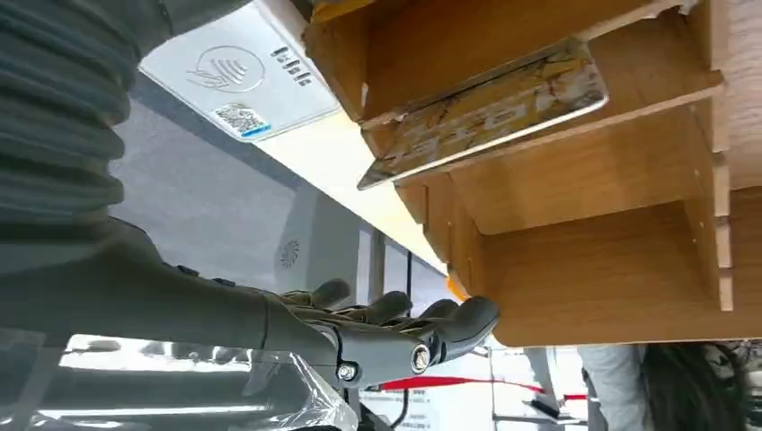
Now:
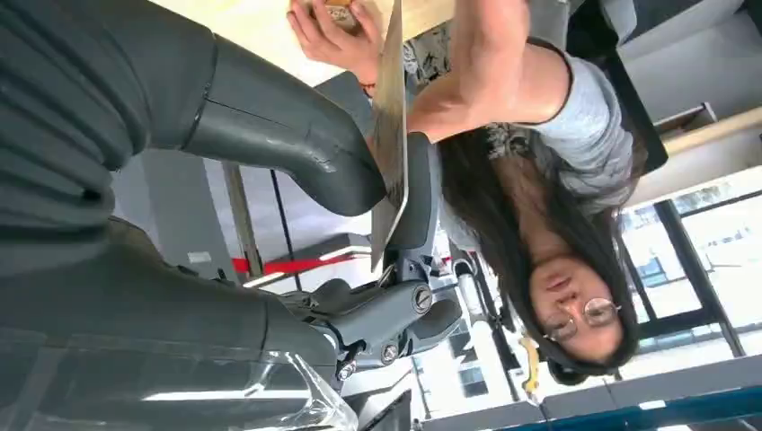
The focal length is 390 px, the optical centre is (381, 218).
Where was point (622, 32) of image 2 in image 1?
out of view
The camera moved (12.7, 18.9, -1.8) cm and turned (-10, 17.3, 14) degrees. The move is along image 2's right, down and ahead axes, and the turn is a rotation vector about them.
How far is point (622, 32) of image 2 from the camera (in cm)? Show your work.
Match in image 1: out of view, so can't triangulate
Depth ≈ 91.4 cm
